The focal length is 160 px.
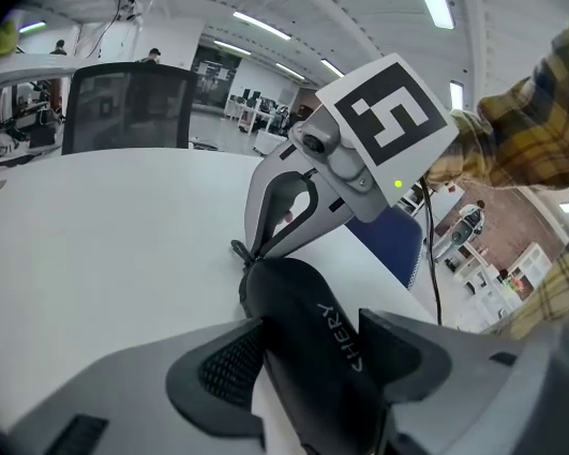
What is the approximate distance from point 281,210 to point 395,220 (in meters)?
0.45

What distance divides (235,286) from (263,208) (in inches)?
3.21

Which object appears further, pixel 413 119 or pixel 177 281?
pixel 177 281

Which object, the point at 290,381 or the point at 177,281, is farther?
the point at 177,281

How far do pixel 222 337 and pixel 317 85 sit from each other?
6548mm

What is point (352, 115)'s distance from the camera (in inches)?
3.38

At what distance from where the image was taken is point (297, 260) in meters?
0.14

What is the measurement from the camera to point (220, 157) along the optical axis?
37.7cm

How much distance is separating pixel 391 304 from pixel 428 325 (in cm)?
16.7

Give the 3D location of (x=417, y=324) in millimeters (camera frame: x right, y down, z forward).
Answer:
(75, 57, 65)

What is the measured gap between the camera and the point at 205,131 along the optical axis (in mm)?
3396

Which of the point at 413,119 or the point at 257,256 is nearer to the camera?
the point at 413,119

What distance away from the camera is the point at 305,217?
139mm

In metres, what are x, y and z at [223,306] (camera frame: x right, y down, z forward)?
(-0.056, 0.070, 0.134)

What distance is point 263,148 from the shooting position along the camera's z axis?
3.21 meters

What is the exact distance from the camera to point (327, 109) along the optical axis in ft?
0.31

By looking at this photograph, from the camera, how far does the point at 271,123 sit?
14.990 feet
